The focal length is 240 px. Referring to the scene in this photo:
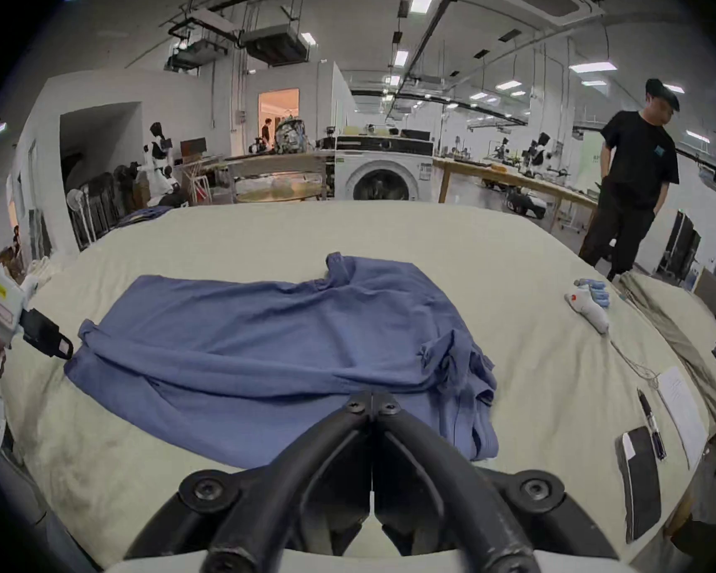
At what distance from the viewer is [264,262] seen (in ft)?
1.57

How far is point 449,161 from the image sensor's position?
1.27 metres

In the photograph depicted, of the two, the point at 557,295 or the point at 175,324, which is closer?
the point at 175,324

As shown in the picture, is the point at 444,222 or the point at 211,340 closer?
the point at 211,340

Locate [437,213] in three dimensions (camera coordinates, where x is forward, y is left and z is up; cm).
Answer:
(81.6, -29.3, 27.1)

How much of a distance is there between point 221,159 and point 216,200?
6.640 ft

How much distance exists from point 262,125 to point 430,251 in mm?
6892

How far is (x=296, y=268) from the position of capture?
17.99 inches

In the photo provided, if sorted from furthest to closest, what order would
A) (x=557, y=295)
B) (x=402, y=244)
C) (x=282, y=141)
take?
1. (x=282, y=141)
2. (x=402, y=244)
3. (x=557, y=295)

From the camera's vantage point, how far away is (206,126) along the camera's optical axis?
4.26 metres

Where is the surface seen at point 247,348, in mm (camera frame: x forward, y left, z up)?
(281, 144, -79)

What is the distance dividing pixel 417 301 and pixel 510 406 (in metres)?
0.20

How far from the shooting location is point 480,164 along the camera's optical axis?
4.418ft

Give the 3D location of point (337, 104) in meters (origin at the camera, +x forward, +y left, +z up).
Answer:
(5.407, 0.646, 5.110)

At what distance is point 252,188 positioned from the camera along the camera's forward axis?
186.3 centimetres

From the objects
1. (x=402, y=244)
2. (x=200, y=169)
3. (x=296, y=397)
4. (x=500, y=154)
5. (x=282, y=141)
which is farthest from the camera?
(x=500, y=154)

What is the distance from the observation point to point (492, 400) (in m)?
0.22

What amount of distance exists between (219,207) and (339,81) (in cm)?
686.5

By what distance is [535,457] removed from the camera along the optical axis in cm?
15.5

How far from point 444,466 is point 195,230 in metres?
0.86

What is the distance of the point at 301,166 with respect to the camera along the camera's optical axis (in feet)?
4.76

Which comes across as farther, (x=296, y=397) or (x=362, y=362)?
(x=362, y=362)

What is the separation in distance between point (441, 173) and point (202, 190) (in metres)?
4.26
